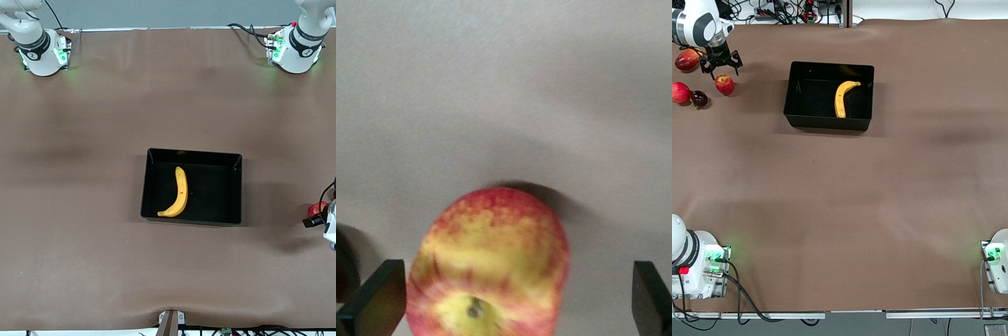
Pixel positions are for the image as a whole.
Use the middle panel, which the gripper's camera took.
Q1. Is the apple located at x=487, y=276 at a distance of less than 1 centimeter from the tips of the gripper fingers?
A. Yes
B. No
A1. B

